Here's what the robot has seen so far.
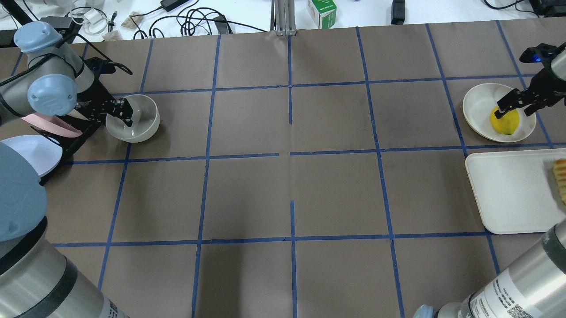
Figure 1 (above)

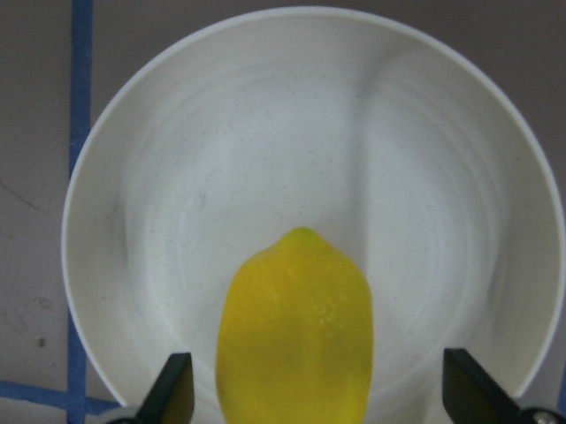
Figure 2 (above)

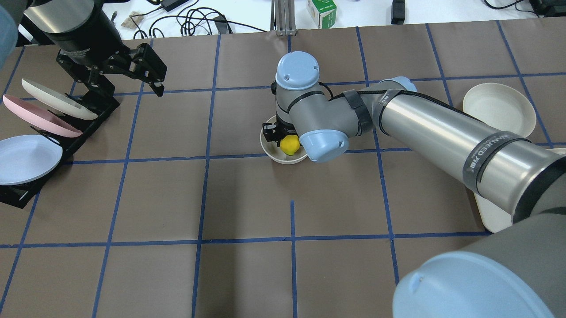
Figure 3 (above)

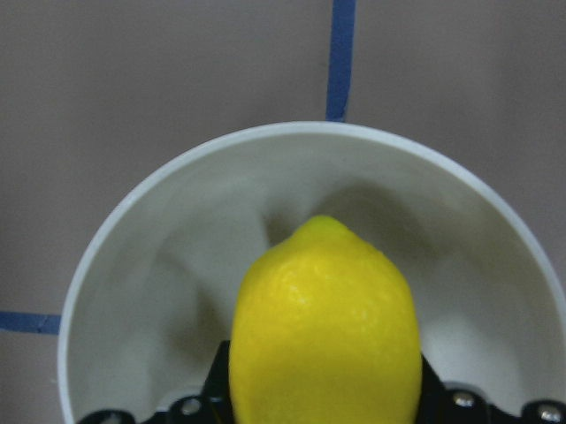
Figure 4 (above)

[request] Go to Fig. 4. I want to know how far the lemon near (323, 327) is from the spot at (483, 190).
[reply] Looks like 57 mm.
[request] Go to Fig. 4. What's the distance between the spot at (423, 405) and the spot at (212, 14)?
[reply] Straight line: 171 mm.
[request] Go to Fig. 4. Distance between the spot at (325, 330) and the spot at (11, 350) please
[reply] I get 177 mm.
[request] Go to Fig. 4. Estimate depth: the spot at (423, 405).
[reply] Roughly 108 mm.
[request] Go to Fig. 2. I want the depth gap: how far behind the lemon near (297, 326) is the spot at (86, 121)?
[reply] It's 56 mm deeper.
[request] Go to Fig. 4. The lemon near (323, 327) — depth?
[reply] Looks like 113 mm.
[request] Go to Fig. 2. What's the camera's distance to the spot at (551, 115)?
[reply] 167 mm.
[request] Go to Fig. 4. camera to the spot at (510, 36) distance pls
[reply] 173 mm from the camera.
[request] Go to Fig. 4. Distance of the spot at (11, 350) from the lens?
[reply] I'd estimate 204 mm.
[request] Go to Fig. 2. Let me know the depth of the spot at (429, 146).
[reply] Estimated at 168 mm.
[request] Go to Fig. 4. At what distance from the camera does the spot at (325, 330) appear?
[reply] Estimated at 113 mm.
